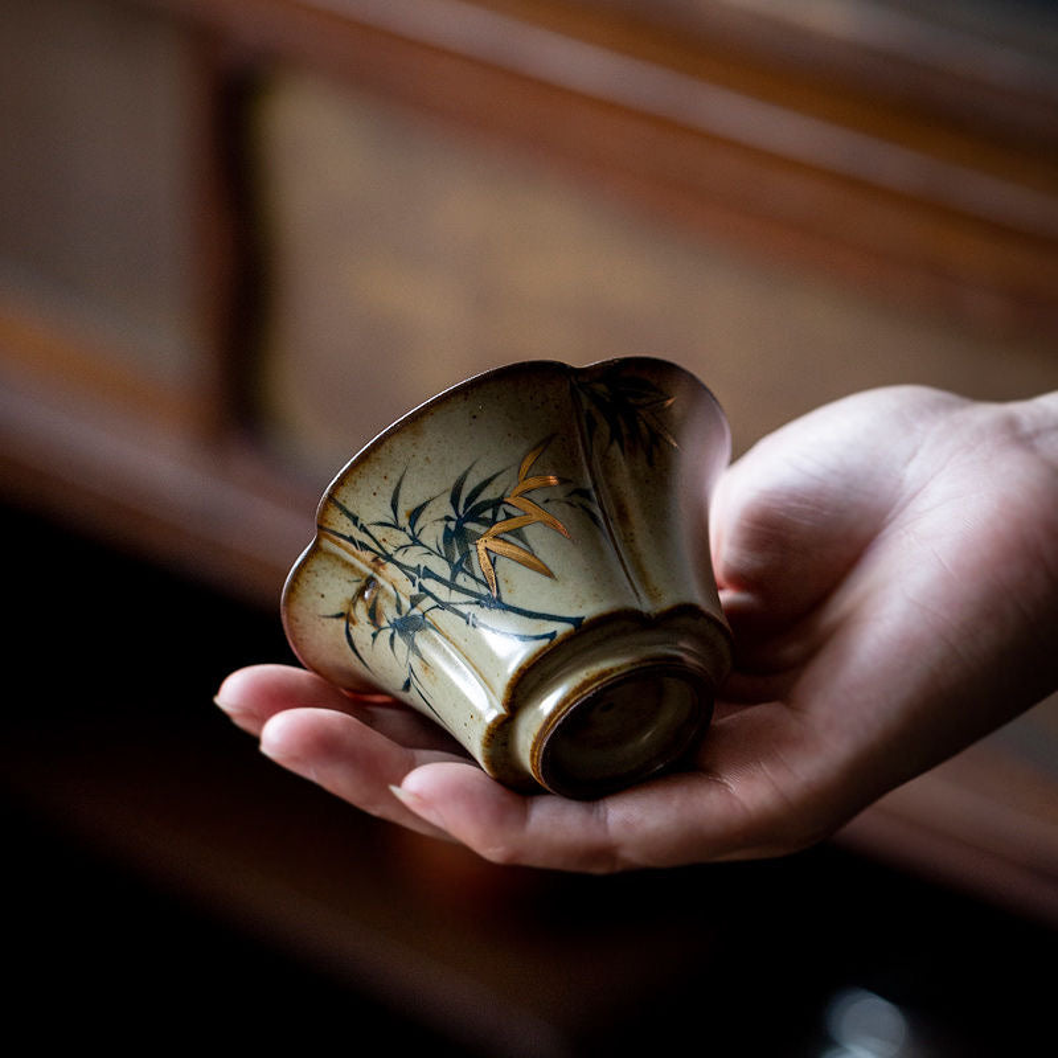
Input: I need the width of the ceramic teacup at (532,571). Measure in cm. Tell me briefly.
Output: The physical width of the ceramic teacup at (532,571) comes out to 7.7 centimeters.
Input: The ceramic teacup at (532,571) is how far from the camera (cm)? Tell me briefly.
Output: The distance from the camera to the ceramic teacup at (532,571) is 35.3 centimeters.
